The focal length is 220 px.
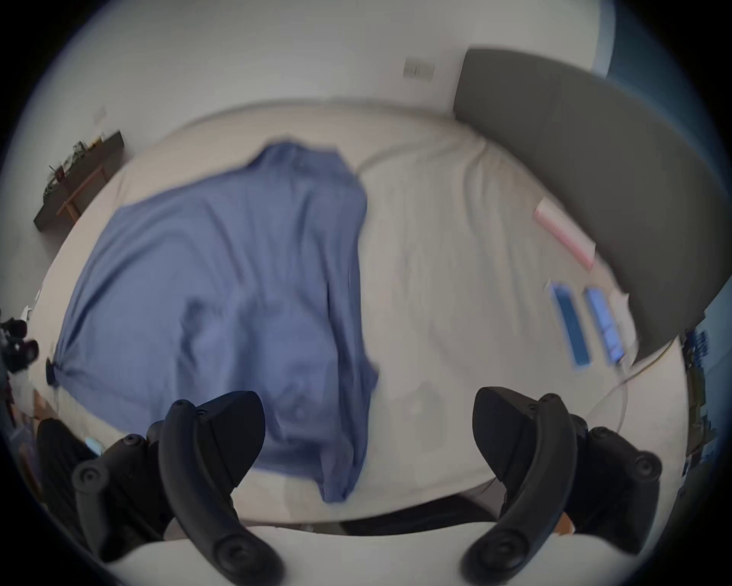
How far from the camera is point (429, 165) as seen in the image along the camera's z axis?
1.439 ft

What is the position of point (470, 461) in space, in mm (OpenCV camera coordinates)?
(102, 163, 154)

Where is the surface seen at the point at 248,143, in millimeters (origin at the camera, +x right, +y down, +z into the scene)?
(-348, -445, 482)

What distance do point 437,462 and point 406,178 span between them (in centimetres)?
45.0

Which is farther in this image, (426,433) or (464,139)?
(464,139)

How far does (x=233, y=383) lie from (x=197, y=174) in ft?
1.769

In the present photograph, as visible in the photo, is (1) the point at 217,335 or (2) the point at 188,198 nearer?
(1) the point at 217,335

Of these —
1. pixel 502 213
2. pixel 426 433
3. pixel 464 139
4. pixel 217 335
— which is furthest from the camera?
pixel 464 139

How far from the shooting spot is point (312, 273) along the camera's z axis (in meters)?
0.246

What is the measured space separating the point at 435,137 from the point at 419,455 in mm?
813

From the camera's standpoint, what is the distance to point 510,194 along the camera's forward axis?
43.3 centimetres

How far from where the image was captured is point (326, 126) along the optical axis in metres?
0.561

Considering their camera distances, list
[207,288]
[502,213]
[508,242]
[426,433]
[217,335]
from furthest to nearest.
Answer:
[502,213] > [508,242] > [207,288] > [217,335] > [426,433]

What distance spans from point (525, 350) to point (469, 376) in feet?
0.317

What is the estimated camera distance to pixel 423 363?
0.678 feet

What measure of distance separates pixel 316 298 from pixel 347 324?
0.046m

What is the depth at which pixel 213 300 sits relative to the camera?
0.213m

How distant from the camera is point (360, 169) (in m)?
0.395

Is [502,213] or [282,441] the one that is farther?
[502,213]

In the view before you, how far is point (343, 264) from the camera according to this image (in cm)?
25.6

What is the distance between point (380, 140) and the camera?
0.505 m

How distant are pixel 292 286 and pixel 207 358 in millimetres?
125

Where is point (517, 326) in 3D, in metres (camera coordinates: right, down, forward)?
(0.197, 0.042, 0.236)
